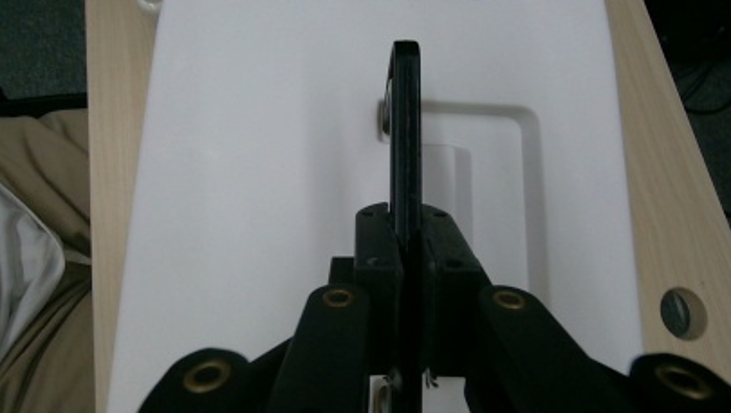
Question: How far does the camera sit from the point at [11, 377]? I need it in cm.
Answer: About 35.4 centimeters.

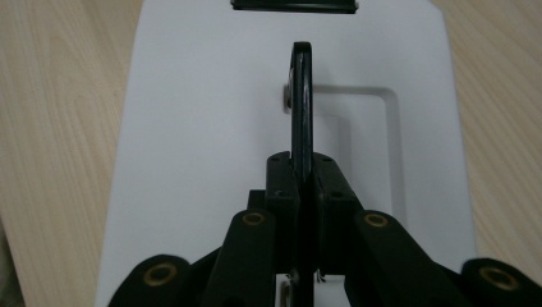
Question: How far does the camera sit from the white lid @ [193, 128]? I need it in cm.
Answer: About 15.3 centimeters.

